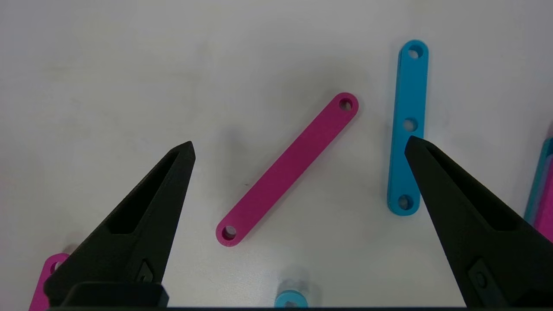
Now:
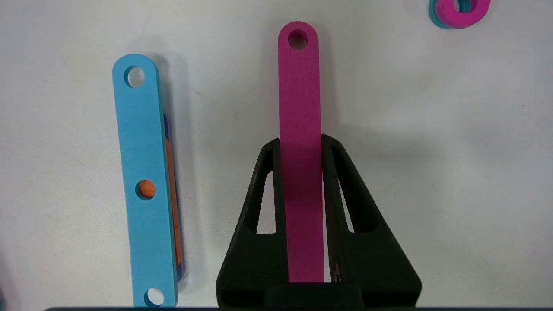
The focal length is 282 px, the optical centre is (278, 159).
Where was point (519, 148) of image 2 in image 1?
out of view
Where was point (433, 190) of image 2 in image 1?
out of view
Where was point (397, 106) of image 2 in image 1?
out of view
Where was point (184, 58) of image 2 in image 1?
[320, 289]
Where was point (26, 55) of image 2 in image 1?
[202, 258]
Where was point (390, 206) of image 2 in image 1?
out of view
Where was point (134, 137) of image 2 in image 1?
out of view
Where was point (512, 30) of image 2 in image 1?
out of view
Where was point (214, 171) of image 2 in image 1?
out of view
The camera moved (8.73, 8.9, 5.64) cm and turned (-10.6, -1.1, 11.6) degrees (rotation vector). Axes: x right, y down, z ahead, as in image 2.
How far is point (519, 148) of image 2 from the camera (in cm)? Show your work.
Match in image 1: out of view, so can't triangulate
Depth ~ 12.7 cm
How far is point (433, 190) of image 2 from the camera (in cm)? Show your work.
Match in image 1: out of view, so can't triangulate
Depth ~ 13.0 cm
